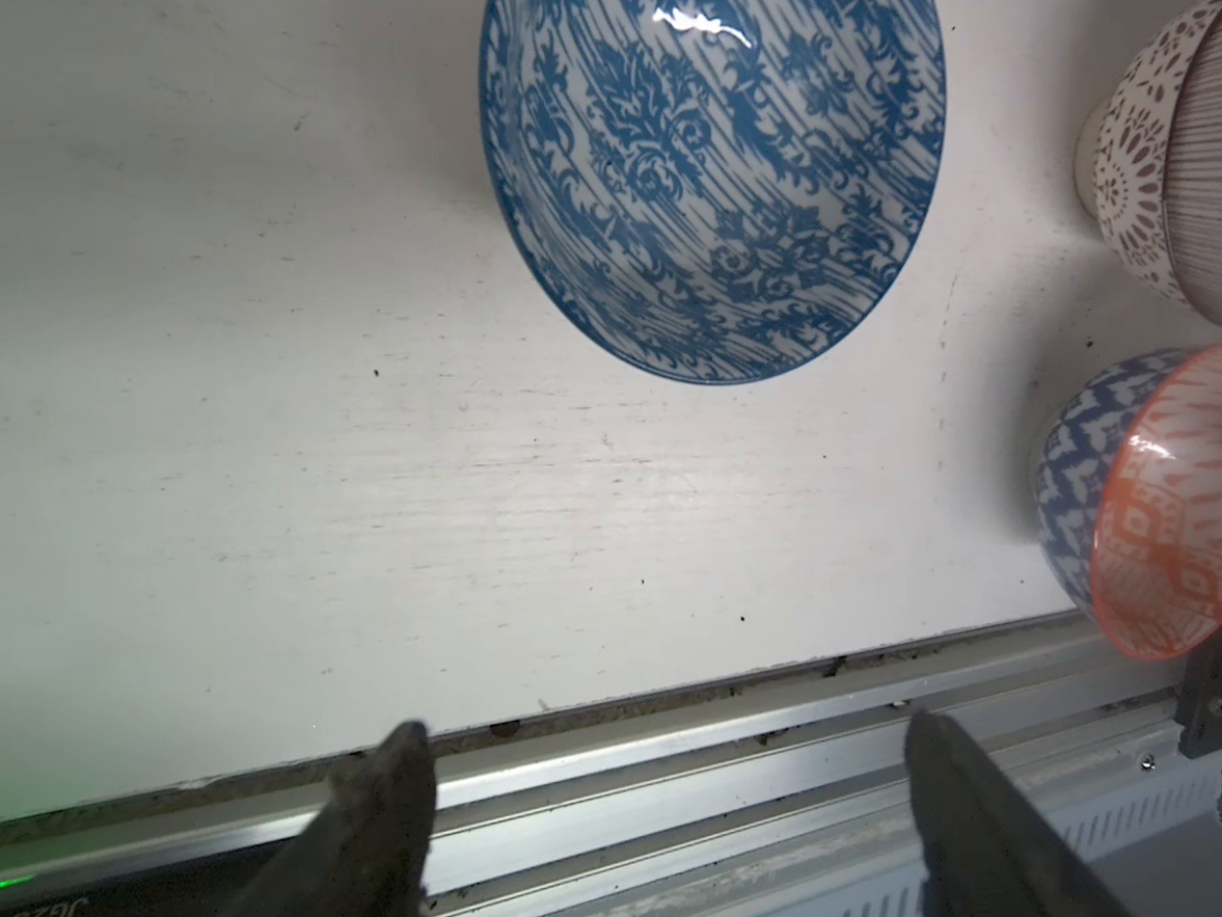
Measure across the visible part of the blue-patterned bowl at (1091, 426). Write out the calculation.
Real size ≈ 8.1 cm
Edge pixels: (1053, 571), (1133, 358)
Size in pixels = sqrt((1133 - 1053)^2 + (571 - 358)^2) = 228 px
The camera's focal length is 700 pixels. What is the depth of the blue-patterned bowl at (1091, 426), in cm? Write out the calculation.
Depth = focal length * real size / size in pixels = 700 * 8.1 / 228 = 24.9 cm
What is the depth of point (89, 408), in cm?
16.6
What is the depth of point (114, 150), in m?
0.159
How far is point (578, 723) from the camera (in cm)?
23.7
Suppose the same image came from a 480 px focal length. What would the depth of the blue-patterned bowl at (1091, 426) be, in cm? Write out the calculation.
Depth = focal length * real size / size in pixels = 480 * 8.1 / 228 = 17.1 cm
